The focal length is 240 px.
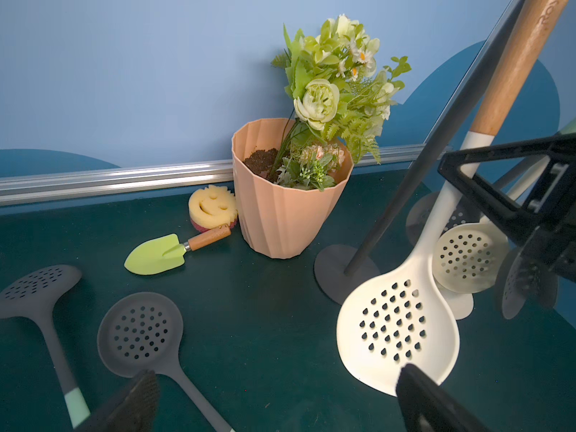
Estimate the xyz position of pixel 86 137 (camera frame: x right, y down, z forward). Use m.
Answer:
(-0.333, -0.121, 0.394)

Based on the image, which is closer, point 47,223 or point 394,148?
point 47,223

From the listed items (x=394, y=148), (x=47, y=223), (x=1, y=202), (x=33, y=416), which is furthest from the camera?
(x=394, y=148)

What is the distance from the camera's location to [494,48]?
0.748 feet

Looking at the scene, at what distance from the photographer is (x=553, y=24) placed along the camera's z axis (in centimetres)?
16.9

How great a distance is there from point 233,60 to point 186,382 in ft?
1.493

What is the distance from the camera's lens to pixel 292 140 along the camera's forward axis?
392 mm

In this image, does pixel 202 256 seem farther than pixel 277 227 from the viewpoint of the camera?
Yes

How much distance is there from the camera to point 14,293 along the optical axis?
11.45 inches

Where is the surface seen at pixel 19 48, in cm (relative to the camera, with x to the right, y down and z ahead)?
(-33.3, -19.6, 30.1)

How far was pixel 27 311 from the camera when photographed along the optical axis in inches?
10.88

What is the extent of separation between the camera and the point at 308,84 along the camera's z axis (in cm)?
30.7

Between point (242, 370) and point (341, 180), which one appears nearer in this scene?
point (242, 370)

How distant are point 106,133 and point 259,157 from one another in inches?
10.21

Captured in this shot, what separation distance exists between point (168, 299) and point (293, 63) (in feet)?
1.130

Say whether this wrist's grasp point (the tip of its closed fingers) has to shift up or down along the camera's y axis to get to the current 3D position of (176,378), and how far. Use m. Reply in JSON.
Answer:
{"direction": "down", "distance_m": 0.141}

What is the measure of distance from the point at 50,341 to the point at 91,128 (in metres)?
0.301

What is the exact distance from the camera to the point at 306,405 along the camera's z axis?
31.7 cm

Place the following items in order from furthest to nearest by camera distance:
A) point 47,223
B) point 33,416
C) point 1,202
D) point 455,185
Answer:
point 47,223, point 1,202, point 33,416, point 455,185

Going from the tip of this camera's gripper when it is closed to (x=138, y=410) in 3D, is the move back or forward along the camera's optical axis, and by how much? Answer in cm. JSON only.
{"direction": "back", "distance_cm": 2.4}

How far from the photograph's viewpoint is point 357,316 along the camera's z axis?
22.7 centimetres

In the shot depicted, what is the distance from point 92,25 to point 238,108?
0.722ft

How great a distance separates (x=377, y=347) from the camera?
0.223 metres

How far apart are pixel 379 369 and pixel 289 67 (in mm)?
343

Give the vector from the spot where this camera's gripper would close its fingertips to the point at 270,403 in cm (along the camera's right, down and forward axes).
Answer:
(-1.9, 17.9, 21.8)

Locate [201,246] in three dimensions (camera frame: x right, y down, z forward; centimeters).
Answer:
(-15.9, 5.4, 42.9)

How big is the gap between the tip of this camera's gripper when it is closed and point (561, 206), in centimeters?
18.1
